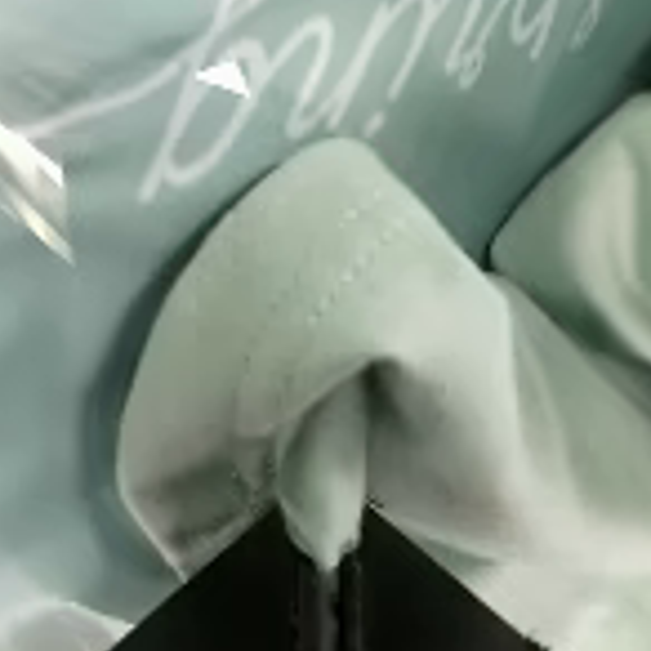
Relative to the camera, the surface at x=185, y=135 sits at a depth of 12 cm.
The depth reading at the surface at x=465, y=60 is 16 cm.
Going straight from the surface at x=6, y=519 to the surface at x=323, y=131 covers 6 cm.
